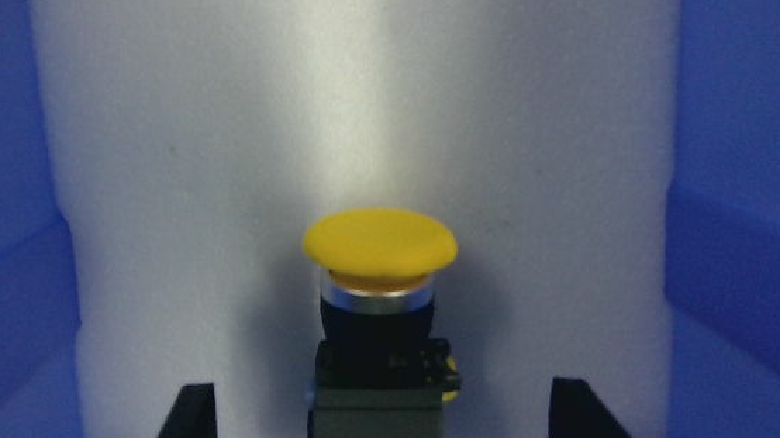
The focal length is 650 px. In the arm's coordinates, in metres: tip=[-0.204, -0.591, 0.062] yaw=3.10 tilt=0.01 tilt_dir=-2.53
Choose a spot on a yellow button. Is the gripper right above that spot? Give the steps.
Yellow button: pixel (393, 244)
Where the gripper would land: (380, 408)
Error right in the picture ≈ 0.004 m
Error up in the picture ≈ 0.039 m
Picture right, in the arm's axes = (cos(yaw), sin(yaw)) = (cos(3.10), sin(3.10)) = (-0.999, 0.042)
Picture up, in the arm's axes = (-sin(yaw), cos(yaw)) = (-0.042, -0.999)
Move = error right · picture right + error up · picture up = 0.004 · (-0.999, 0.042) + 0.039 · (-0.042, -0.999) = (-0.006, -0.039) m
Target = tip + move = (-0.204, -0.591) + (-0.006, -0.039) = (-0.210, -0.630) m
Length of the move = √((-0.006)² + (-0.039)²) = 0.039 m
Lined up (within 0.02 m)? 0.039 ≥ 0.02, so no
